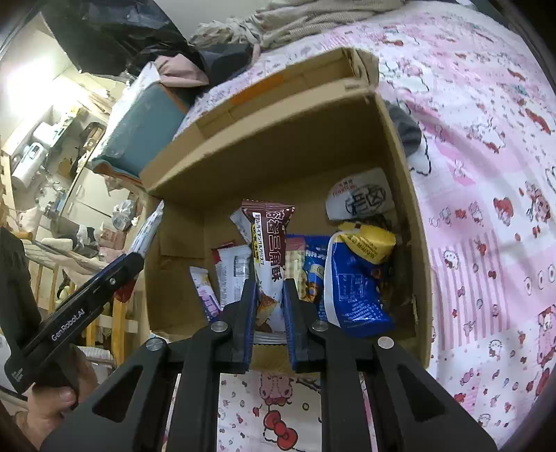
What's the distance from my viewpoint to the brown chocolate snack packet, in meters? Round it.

0.12 metres

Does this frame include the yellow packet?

yes

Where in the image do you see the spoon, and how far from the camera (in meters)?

No spoon in view, so I can't say.

